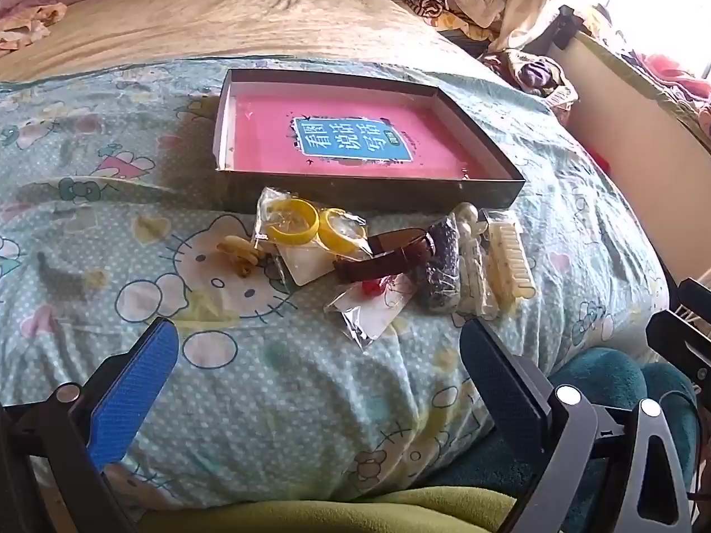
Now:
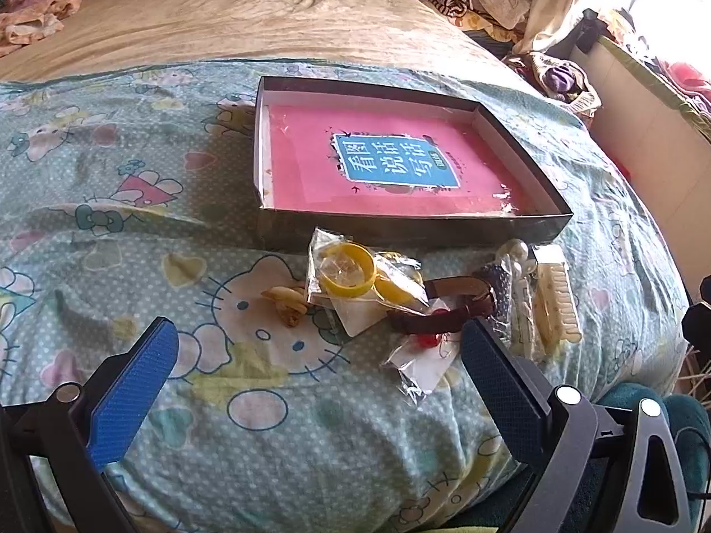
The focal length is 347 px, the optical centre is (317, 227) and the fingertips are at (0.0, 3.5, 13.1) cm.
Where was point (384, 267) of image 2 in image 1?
[328, 220]
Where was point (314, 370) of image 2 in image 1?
[263, 314]
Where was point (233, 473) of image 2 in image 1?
[186, 412]
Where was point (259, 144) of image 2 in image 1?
[223, 125]
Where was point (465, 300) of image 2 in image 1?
[402, 246]
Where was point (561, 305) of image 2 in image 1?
[511, 261]
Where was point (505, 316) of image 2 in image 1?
[453, 270]
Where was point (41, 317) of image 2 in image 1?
[24, 276]
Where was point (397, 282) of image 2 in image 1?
[339, 233]
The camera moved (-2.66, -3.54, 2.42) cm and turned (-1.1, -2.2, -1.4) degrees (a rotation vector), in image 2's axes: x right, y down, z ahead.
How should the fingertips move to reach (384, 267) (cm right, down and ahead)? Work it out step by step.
Same point in image 1: (328, 220)
Lens distortion: small
With the camera's turn undone = (328, 220) rotated by (1.1, 2.2, 1.4) degrees = (342, 214)
Shift in y = 214 - 267 = -53 px
Pixels from centre = 214 - 227 = -13 px
Depth = (focal length * move down - pixels from centre * move ahead) / shift = (347 * (-3.54) - (-13) * 2.42) / (-53) = (-1228.38 - (-31.46)) / (-53) = -1196.92 / (-53) = 22.6 cm
Right of the camera = (x - centre x) * depth / focal length = (384 - 317) * 22.6 / 347 = 4.4 cm
Down from the camera = (y - centre y) * depth / focal length = (267 - 227) * 22.6 / 347 = 2.6 cm
From the fingertips = (right, down, depth) - fingertips = (4.4, 2.6, 22.6) - (0.0, 3.5, 13.1) = (4.4, -0.9, 9.5) cm
Is that point where the fingertips would close? no
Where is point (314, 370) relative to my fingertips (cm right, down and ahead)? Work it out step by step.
Same point in image 1: (263, 314)
Lens distortion: too large to triangulate
Estimated depth: about 20.0 cm
Right of the camera: about -0.2 cm
Down from the camera: about 8.8 cm
From the fingertips = (right, down, depth) - fingertips = (-0.2, 8.8, 20.0) - (0.0, 3.5, 13.1) = (-0.2, 5.3, 6.9) cm
Is that point where the fingertips would close? no
